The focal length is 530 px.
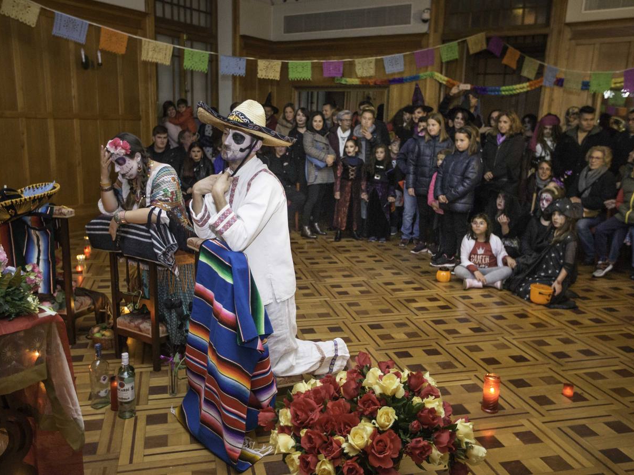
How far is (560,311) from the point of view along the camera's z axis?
4.45m

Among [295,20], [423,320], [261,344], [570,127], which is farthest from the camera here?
[295,20]

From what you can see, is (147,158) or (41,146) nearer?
(147,158)

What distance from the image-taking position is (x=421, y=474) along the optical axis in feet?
7.51

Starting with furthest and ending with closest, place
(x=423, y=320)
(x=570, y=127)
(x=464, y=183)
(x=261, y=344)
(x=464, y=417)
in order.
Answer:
(x=570, y=127) > (x=464, y=183) > (x=423, y=320) > (x=464, y=417) > (x=261, y=344)

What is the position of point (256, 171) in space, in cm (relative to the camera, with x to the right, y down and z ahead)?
(-28, -30, 244)

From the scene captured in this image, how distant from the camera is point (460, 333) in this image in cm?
389

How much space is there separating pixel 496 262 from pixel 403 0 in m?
4.88

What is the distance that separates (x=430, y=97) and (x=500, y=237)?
3.28 m

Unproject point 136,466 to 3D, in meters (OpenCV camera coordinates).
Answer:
(-0.78, 0.99, 2.28)

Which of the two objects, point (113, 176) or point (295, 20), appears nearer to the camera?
point (113, 176)

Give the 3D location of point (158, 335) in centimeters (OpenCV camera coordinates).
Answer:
(-93, 58, 309)

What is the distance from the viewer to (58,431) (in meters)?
2.08

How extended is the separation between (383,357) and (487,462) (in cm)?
111

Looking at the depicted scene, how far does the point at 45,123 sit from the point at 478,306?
508 centimetres

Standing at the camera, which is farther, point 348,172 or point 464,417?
point 348,172

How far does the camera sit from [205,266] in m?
2.35

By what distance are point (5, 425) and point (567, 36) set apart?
7.62 metres

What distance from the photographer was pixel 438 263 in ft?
18.4

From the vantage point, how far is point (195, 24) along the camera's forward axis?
8.04m

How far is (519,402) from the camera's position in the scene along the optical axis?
2.95 meters

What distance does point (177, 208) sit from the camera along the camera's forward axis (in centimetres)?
303

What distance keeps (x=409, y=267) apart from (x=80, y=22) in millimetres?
4334
